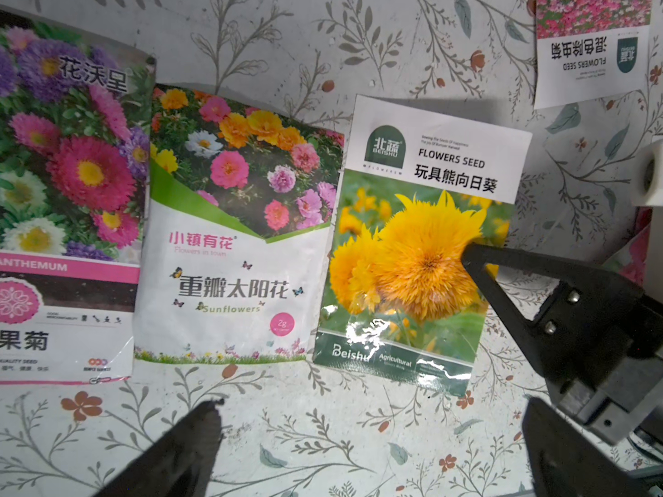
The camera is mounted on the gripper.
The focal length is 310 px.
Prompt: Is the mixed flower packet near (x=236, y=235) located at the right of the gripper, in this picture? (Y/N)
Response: N

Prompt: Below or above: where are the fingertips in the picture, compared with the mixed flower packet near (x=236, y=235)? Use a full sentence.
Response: The fingertips appear below the mixed flower packet near (x=236, y=235) in the picture.

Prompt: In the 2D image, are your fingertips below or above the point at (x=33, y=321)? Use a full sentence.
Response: The fingertips appear below the point at (x=33, y=321) in the 2D image.

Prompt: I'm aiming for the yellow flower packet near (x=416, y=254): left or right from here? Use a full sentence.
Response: From the hand's current position, the yellow flower packet near (x=416, y=254) is to the right.

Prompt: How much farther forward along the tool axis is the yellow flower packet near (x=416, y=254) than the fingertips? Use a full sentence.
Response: The forward offset of the yellow flower packet near (x=416, y=254) from the gripper's fingertips along the approach axis is 11.7cm.

